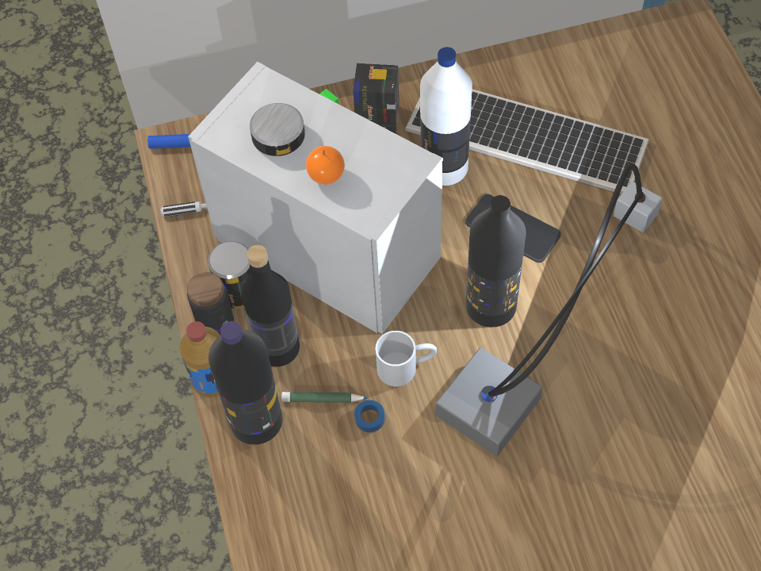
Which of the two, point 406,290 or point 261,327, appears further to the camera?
point 406,290

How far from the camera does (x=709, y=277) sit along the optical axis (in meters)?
2.161

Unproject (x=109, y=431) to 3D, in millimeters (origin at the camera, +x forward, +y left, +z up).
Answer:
(2986, 651, -350)

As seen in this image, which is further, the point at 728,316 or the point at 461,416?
the point at 728,316

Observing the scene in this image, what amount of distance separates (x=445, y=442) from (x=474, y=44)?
1.131 metres

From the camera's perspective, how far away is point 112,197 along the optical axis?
333.5 cm

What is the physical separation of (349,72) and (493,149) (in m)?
0.595

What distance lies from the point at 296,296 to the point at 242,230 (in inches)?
5.89

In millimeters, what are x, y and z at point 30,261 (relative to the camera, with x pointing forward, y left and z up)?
(3239, 913, 63)

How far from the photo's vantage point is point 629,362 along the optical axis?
208.2cm

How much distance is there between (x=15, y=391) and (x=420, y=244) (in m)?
1.416

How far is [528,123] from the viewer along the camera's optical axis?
2324 mm

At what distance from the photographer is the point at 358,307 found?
208.7 cm

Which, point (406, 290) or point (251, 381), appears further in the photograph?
point (406, 290)

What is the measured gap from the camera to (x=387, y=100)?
7.398ft

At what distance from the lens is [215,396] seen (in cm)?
207.2

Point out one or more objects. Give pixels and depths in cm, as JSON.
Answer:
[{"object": "can", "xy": [231, 269], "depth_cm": 207.0}]

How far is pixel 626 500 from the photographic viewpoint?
6.427ft
